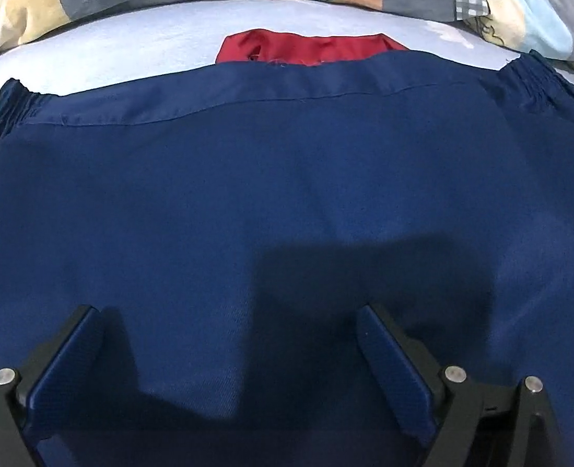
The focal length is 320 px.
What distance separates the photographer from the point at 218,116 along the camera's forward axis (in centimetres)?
16.5

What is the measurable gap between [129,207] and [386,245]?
108 mm

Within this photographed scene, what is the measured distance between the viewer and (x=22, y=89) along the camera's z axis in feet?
0.530

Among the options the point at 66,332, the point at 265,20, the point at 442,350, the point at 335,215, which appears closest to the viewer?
the point at 66,332

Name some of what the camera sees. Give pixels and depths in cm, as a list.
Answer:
- pale blue bed sheet [140,36]: 29.6 cm

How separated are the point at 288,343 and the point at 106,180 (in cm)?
11.2

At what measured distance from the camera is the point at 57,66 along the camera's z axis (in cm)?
26.4

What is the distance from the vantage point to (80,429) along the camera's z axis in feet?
0.255

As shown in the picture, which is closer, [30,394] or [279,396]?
[30,394]

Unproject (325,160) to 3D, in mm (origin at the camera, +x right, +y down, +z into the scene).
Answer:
(18, -33, 144)

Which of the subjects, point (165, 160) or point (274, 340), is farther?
point (165, 160)

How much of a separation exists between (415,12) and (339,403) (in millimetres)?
491

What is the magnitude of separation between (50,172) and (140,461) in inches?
5.79

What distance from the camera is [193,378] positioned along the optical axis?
93 mm

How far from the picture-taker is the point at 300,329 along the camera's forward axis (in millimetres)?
104

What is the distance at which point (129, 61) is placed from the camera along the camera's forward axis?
260mm

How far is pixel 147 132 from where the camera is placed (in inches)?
6.29

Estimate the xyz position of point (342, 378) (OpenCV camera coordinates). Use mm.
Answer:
(19, 47, 97)
